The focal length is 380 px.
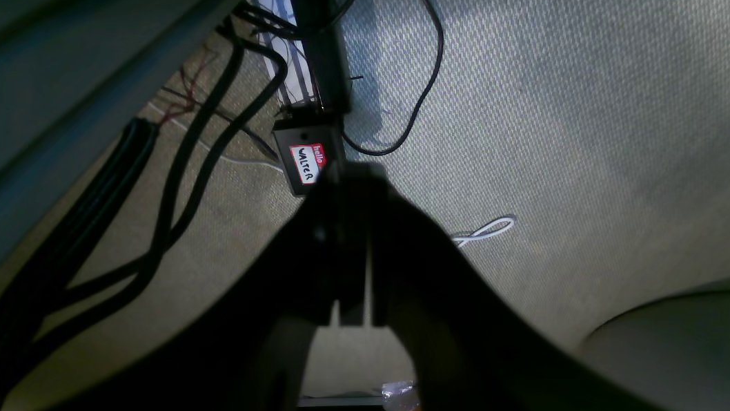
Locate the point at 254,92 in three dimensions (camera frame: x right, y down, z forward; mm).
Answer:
(-173, -176, 596)

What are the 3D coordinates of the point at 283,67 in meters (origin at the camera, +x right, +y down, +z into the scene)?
(-0.115, -0.193, 0.538)

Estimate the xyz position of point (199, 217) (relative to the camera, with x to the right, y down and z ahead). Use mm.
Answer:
(-347, 25, 789)

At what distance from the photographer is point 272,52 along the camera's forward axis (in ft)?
1.738

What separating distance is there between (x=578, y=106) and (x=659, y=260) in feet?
1.679

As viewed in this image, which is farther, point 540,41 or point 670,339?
point 670,339

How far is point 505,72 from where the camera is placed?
22.45 inches

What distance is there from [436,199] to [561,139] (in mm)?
238

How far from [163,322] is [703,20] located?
1.321m

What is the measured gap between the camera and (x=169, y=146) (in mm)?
666

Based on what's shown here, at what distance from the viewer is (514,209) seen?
2.495ft

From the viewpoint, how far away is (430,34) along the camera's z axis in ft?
1.748

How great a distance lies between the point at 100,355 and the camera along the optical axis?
1.206 meters

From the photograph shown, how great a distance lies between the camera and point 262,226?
0.808 metres

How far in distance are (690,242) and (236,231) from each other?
99.1cm

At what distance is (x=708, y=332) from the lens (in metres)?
0.874

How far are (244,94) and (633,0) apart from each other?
21.87 inches

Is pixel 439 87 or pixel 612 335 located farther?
pixel 612 335

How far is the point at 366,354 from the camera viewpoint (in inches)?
44.77

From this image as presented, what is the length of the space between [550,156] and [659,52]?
20.5cm

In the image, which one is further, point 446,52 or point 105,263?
point 105,263
